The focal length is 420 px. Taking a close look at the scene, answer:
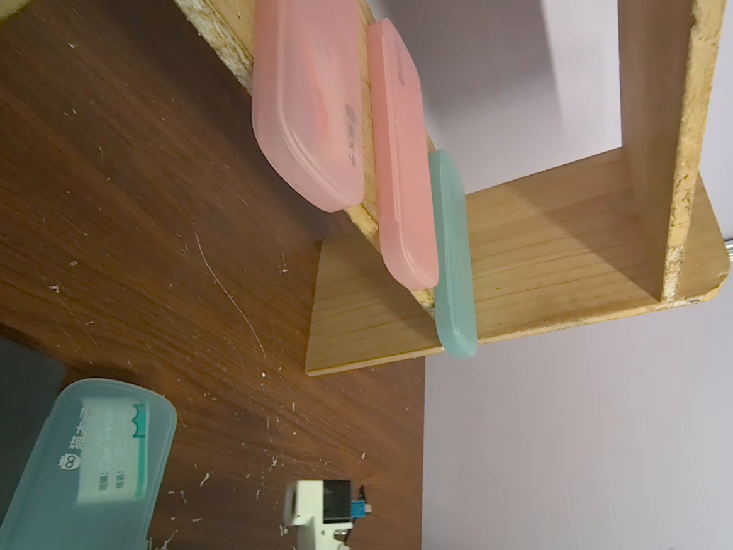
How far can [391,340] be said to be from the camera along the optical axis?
1.656ft

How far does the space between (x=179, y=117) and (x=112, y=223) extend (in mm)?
143

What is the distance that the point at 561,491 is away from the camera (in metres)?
0.672

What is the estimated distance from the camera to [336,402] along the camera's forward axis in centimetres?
60.1

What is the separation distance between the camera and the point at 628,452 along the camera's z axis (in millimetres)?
647

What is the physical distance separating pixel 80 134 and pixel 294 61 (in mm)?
250

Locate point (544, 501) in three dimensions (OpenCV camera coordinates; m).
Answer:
(0.317, 0.377, 0.678)

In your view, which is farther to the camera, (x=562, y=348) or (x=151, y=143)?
(x=562, y=348)

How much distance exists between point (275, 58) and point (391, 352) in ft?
1.096

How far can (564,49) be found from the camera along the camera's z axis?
0.531 metres

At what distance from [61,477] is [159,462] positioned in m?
0.066

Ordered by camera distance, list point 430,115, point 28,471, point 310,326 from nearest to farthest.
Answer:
point 28,471
point 310,326
point 430,115

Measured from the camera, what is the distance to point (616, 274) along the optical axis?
0.390 m

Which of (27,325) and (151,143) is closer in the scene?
(27,325)

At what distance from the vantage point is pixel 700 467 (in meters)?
0.582

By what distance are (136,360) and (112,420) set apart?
58 mm

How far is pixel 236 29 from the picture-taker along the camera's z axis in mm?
229

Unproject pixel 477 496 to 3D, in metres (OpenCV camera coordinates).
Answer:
(0.211, 0.392, 0.740)

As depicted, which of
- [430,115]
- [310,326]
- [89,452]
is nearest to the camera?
[89,452]

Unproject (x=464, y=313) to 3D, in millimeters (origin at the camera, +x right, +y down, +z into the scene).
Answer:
(100, 37, 411)

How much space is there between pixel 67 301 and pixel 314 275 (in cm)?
30.7

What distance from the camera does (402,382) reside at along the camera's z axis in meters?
0.794

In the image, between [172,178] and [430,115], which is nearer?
[172,178]
